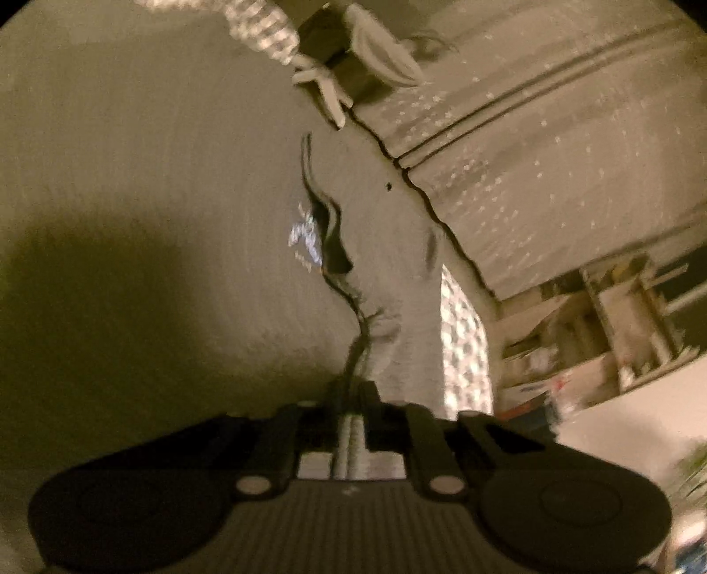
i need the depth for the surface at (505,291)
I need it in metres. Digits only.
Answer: 2.00
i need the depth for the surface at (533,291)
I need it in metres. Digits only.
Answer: 1.97
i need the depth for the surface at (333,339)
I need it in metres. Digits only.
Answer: 0.19
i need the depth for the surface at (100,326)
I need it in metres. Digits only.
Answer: 0.09
